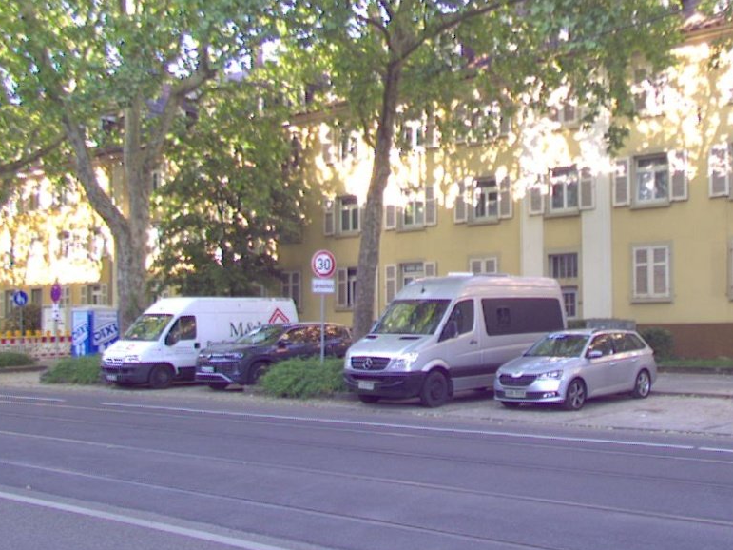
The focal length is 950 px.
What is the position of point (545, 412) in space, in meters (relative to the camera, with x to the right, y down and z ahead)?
(3.39, 2.51, 17.59)

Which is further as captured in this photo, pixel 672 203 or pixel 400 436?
pixel 672 203

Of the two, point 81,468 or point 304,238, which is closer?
point 81,468

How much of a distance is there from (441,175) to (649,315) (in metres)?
10.0

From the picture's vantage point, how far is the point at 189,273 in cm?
3938

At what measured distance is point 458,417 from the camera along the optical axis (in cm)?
1711

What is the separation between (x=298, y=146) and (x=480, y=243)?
35.6 ft

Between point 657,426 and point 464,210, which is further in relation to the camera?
point 464,210

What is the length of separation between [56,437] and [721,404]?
11799 mm

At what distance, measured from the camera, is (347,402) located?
64.9 ft

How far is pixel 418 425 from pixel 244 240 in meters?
25.2

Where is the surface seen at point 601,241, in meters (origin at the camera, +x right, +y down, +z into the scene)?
(7.76, -1.08, 30.64)

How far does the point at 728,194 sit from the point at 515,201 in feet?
25.8

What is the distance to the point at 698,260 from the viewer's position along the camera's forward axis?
28377 mm

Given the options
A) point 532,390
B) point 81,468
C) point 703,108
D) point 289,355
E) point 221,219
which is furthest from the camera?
point 221,219

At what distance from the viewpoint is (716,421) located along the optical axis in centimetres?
1541

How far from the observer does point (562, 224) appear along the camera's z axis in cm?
3184

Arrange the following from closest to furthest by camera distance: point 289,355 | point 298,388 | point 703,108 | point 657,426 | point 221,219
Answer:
point 657,426 → point 298,388 → point 289,355 → point 703,108 → point 221,219

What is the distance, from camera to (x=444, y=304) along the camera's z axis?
19.0 metres

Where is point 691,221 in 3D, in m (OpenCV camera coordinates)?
(10.09, -1.64, 28.60)

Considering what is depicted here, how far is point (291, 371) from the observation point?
21494 mm

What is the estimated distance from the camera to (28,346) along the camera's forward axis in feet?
144

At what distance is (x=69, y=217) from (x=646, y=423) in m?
43.5
